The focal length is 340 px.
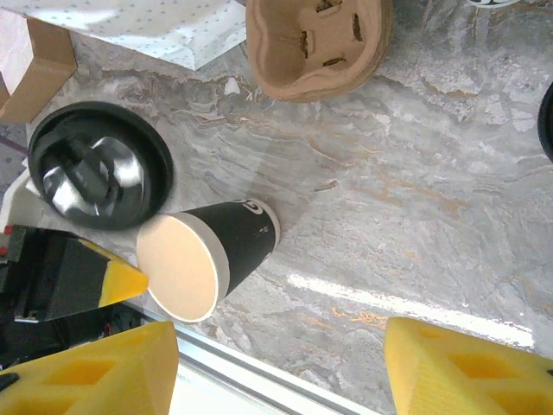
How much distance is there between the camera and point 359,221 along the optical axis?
28.9cm

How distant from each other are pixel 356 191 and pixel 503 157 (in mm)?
107

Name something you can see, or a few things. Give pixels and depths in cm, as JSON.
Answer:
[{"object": "cup carrier", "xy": [315, 43], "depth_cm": 27.7}, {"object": "black lid", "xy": [99, 164], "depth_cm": 24.5}, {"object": "dark-walled cup", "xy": [246, 238], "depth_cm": 27.5}]

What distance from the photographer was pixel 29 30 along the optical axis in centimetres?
47.6

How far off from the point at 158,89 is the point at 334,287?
0.316 meters

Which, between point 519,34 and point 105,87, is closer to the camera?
point 519,34

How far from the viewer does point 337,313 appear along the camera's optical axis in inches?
12.21

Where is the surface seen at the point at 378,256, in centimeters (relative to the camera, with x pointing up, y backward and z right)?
(-4.1, -28.3, 8.4)

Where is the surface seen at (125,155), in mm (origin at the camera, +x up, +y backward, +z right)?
(37, -238, -108)

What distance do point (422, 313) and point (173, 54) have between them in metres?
0.323

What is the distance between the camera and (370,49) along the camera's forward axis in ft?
0.699

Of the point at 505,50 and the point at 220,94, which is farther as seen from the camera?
the point at 220,94

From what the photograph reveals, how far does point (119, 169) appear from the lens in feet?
0.796

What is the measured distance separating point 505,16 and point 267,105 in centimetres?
19.5

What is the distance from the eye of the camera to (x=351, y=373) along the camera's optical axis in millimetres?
308

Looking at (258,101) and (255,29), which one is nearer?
(255,29)

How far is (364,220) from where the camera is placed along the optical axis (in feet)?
0.940

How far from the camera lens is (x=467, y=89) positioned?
23.5cm
